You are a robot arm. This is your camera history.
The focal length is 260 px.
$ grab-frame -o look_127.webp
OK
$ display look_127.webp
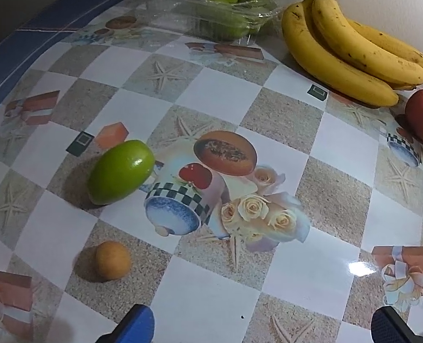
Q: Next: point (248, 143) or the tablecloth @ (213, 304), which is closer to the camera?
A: tablecloth @ (213, 304)
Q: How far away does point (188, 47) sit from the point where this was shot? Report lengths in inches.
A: 11.8
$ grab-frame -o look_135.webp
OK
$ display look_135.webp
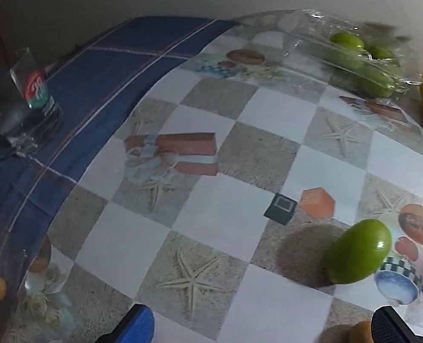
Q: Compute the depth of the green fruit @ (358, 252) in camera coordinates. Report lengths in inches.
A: 5.7
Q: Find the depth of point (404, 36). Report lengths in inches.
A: 11.7
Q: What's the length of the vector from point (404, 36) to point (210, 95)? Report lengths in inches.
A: 12.8
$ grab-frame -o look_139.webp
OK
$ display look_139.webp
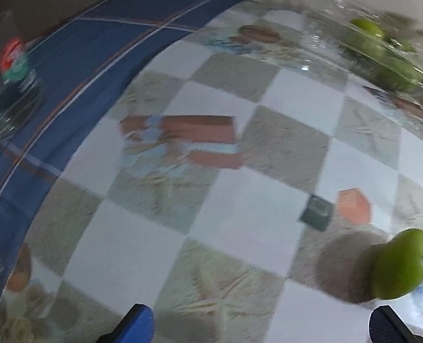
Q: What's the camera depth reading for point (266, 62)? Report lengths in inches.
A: 9.9
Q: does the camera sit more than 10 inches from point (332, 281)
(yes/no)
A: No
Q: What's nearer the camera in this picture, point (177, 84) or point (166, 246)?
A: point (166, 246)
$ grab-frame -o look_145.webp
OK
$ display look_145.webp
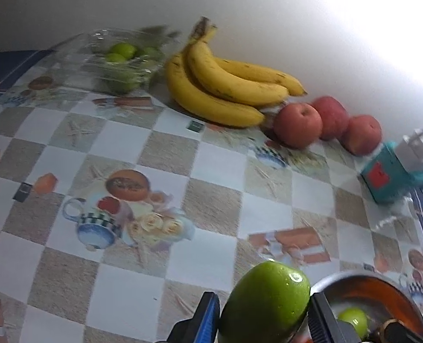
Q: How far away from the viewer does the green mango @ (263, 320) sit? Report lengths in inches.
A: 3.6
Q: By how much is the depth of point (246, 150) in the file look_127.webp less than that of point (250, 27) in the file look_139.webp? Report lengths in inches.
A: 3.2
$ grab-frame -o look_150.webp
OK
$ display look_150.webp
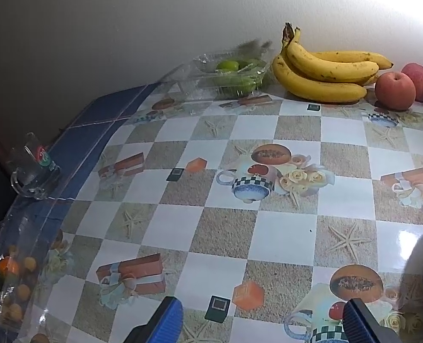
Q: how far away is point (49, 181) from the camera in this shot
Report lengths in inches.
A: 18.8
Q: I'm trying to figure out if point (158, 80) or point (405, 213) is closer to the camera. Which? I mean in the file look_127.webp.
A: point (405, 213)
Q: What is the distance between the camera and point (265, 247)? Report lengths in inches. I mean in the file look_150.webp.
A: 10.2
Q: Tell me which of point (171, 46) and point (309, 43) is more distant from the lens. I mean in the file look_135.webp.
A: point (171, 46)
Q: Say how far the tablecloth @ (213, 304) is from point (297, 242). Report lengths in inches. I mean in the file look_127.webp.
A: 3.1
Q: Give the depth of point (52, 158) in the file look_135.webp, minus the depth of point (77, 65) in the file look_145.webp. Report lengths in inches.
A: -4.0
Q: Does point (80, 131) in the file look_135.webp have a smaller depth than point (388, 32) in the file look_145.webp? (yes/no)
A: Yes
